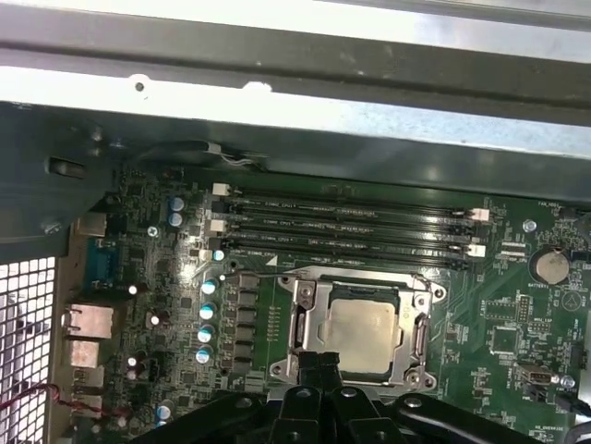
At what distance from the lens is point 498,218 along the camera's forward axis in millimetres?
223

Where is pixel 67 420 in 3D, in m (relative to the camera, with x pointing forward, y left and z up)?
(0.203, 0.126, -0.109)

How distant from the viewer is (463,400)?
22.6 centimetres

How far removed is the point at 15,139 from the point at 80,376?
0.15m

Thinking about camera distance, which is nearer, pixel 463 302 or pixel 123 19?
pixel 123 19

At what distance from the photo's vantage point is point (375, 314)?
215 mm

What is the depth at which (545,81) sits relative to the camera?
0.07 meters

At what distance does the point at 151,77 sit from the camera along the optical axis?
7.1 centimetres

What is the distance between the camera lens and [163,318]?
0.22 meters

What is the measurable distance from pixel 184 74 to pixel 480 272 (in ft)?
0.70

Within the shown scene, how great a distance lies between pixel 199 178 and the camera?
220 mm

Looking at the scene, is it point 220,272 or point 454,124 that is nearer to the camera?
point 454,124

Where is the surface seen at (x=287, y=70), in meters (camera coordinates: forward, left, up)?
(0.070, 0.001, 0.030)

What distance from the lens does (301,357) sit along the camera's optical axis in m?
0.15

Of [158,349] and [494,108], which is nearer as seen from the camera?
[494,108]

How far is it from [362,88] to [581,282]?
23.4 cm

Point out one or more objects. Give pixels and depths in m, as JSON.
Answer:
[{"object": "thin metal lever", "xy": [264, 275], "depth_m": 0.219}, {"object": "metal case wall", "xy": [296, 92], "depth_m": 0.072}, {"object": "cpu cover", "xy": [309, 319], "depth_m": 0.216}]

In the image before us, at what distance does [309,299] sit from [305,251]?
0.03m
